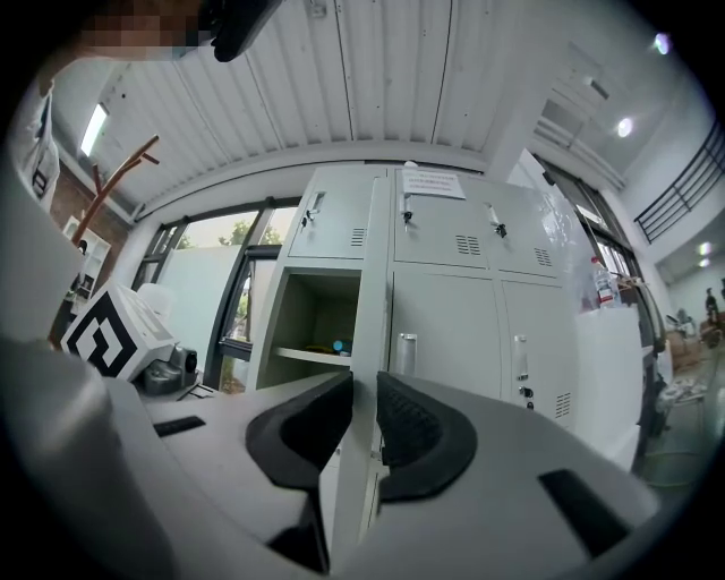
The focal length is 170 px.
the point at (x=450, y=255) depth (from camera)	16.5 in.
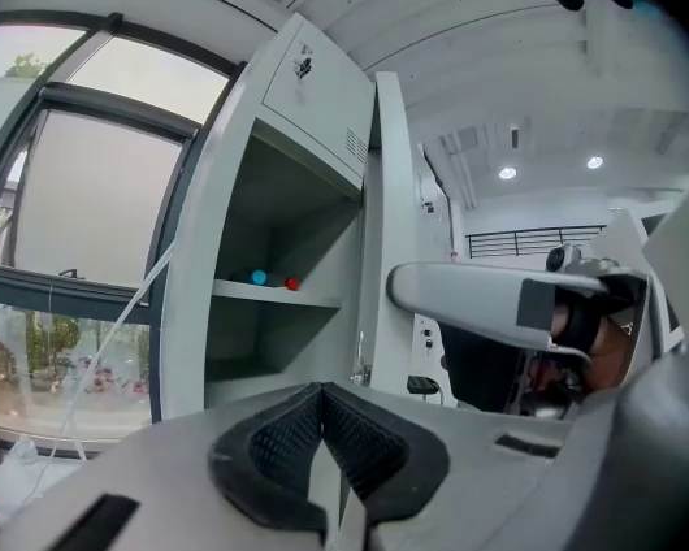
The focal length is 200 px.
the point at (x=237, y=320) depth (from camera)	21.4 in.
